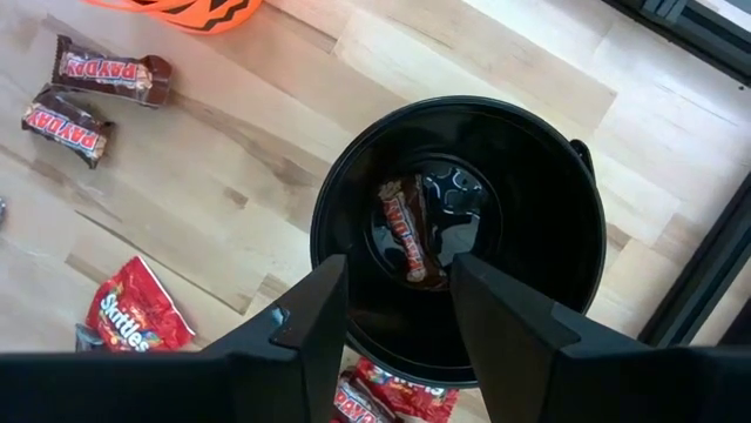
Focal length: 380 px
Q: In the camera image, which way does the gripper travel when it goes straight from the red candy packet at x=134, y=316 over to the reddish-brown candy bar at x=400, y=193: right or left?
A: Right
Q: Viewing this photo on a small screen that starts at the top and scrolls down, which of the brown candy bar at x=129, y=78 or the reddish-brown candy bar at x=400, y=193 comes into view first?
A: The brown candy bar
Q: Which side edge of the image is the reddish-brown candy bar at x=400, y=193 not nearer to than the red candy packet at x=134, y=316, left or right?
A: Left
